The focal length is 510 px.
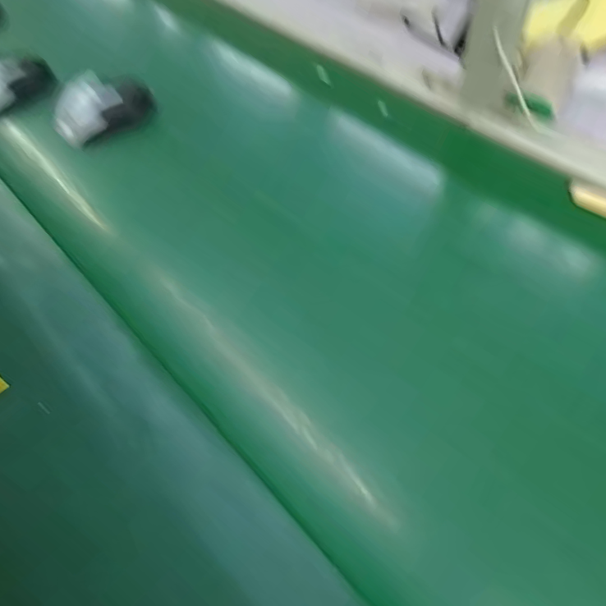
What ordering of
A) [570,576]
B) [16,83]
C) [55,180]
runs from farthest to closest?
[570,576]
[16,83]
[55,180]

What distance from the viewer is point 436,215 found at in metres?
0.750

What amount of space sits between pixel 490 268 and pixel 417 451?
0.302 metres

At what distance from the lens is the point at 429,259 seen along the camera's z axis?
30.07 inches

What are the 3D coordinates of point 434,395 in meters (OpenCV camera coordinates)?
(0.205, 0.143, 0.796)

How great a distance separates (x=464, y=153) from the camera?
2.385 feet

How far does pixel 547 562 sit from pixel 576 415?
0.206 m

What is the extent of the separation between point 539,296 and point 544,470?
25.5 cm

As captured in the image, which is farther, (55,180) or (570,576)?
(570,576)

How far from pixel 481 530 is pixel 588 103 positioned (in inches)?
23.29

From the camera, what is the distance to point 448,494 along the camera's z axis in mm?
779

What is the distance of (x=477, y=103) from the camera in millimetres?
521

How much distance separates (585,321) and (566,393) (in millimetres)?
111

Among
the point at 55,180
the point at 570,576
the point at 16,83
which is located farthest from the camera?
the point at 570,576

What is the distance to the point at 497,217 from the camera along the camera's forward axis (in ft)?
2.475

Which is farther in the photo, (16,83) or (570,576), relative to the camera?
(570,576)

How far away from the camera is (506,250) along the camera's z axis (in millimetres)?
770

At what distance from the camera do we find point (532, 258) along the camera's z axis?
30.39 inches

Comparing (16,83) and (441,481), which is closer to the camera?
(16,83)

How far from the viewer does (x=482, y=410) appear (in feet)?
2.594

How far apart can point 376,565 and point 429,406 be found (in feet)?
0.801

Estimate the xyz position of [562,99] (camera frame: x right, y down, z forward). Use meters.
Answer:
(0.282, -0.221, 0.547)

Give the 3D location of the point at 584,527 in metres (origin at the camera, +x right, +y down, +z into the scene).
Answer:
(0.387, 0.309, 0.716)
